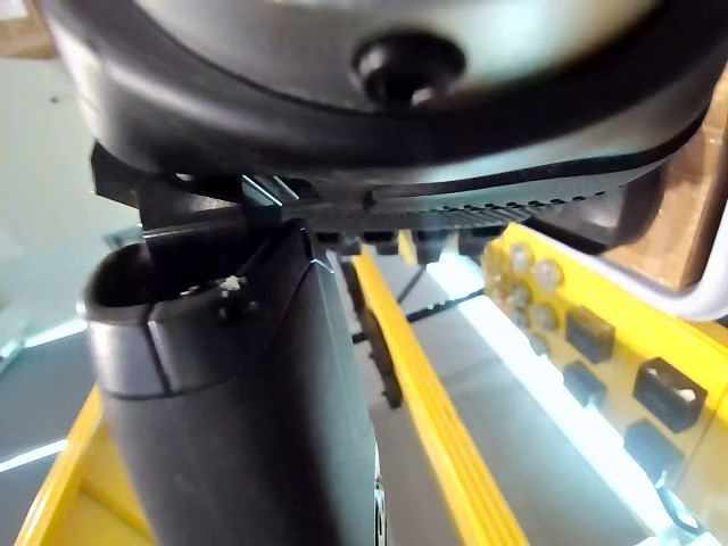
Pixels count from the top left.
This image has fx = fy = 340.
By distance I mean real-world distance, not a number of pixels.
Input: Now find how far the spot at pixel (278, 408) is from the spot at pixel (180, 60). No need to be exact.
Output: Estimated: 55 millimetres.
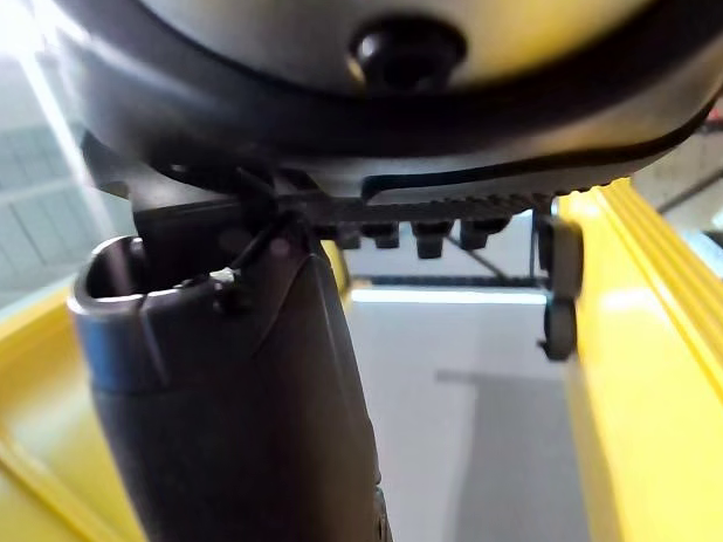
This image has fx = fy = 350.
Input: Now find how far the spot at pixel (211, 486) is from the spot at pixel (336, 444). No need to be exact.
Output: Estimated: 25 millimetres.
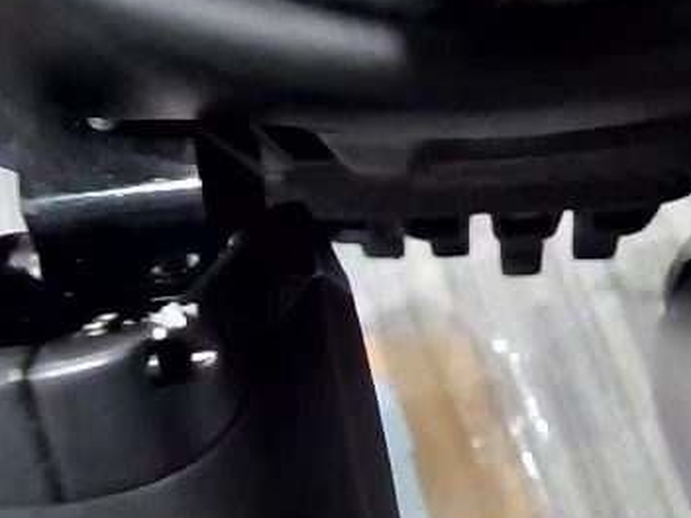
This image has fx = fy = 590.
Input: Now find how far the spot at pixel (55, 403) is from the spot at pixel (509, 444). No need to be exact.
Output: Estimated: 671 millimetres.
